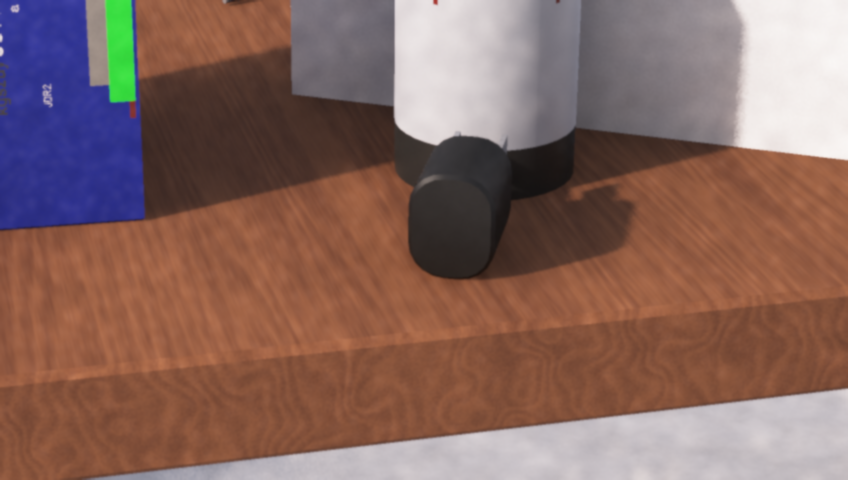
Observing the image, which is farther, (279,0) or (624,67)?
(279,0)

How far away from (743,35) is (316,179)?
13.0cm

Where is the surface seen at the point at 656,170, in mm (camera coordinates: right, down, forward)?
(67, -20, 626)

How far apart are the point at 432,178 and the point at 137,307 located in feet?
0.262

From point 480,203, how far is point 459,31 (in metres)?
0.061

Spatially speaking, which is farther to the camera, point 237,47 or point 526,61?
point 237,47

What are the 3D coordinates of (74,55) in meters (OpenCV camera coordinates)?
(-0.090, -0.048, 0.566)

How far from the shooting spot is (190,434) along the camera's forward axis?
0.522 m

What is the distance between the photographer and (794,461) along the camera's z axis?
1.956 m

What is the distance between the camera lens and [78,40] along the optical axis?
1.852ft

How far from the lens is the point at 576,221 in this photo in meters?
0.592

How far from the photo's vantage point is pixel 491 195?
0.546 meters

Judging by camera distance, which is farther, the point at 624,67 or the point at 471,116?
the point at 624,67

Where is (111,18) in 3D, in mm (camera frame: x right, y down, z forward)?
(-81, -57, 564)

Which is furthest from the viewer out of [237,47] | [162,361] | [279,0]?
[279,0]

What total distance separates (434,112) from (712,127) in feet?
0.310

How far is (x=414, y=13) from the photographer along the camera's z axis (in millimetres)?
592

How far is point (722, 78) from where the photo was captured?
2.092 ft

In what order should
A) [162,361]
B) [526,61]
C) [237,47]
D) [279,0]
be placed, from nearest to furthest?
[162,361] → [526,61] → [237,47] → [279,0]

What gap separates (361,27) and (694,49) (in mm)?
102

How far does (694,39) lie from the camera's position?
2.085ft

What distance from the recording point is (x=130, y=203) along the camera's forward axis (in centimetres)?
58.5

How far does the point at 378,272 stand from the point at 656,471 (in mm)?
1408
